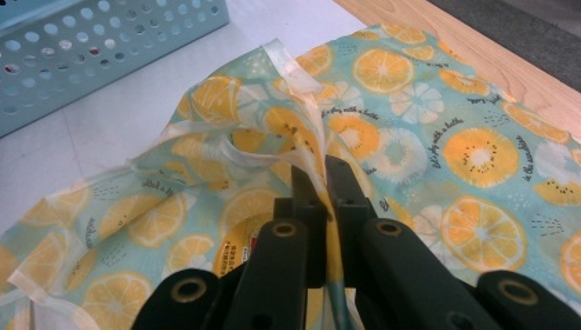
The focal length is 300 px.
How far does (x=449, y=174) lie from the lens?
0.709ft

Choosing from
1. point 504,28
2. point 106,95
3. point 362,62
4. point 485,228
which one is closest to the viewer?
point 485,228

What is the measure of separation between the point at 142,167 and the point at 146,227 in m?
0.044

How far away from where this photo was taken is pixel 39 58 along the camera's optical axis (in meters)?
0.248

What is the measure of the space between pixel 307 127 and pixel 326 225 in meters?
0.042

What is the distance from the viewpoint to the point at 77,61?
267mm

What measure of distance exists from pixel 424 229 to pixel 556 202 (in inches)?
3.56

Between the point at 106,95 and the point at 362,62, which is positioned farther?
the point at 106,95

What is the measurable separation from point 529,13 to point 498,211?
4.575 feet

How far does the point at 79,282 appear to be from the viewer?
0.203m

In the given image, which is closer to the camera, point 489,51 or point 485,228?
point 485,228

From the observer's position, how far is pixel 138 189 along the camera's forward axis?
0.712 feet

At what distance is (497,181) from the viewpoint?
210mm

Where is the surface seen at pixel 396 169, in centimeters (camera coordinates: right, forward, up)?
(7.9, 22.3, -0.3)

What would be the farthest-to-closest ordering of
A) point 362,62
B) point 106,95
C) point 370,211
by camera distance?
point 106,95, point 362,62, point 370,211

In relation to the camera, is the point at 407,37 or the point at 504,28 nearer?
the point at 407,37

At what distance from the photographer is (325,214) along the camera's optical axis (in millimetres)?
83

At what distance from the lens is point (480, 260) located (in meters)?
0.191

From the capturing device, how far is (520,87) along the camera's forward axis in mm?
268

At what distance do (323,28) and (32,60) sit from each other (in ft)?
0.862

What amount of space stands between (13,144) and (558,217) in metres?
0.445

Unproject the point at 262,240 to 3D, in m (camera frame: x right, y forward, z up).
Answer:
(-0.006, 0.068, -0.017)

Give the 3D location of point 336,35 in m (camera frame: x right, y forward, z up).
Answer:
(0.047, 0.305, 0.133)
